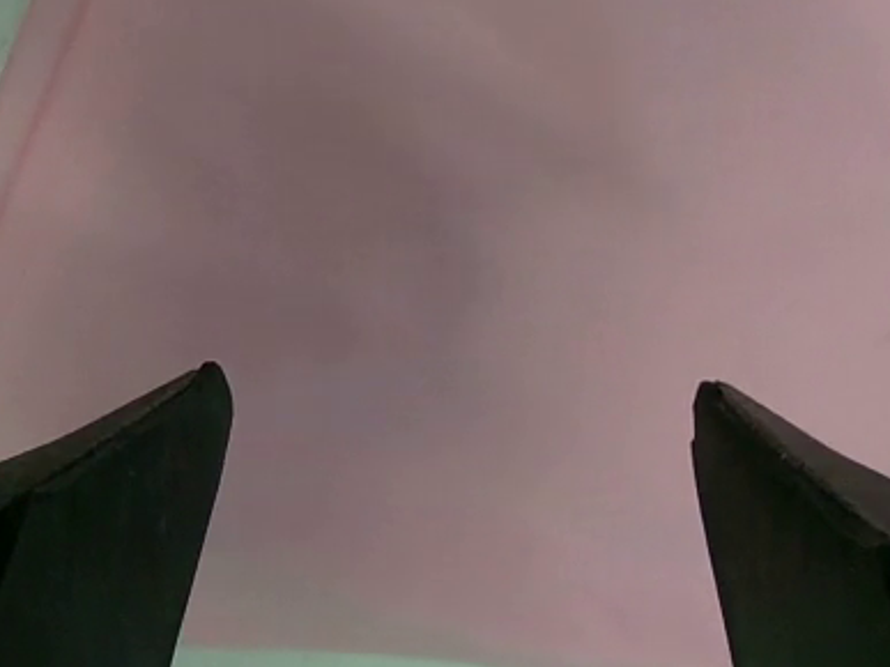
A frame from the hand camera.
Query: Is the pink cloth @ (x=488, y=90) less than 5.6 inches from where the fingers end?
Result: yes
